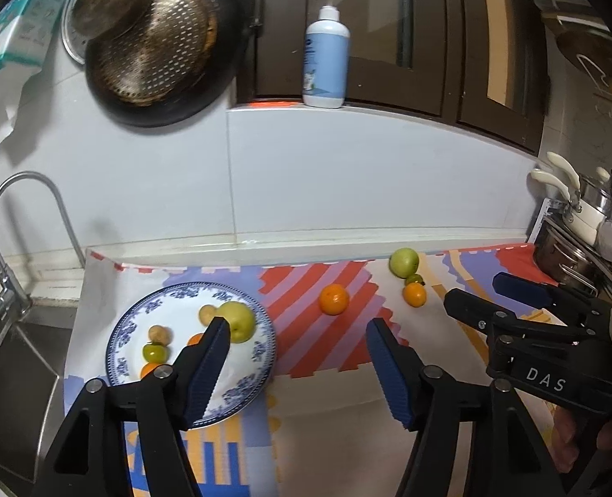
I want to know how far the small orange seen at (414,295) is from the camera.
It's 34.4 cm away.
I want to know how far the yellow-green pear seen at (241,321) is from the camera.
It's 27.0 cm away.
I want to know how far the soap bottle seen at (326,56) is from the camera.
It's 26.7 cm away.
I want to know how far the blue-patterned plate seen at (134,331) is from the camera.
It's 27.0 cm away.
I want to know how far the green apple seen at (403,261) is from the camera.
It's 38.8 cm away.
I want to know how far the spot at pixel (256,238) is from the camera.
It's 39.5 cm away.
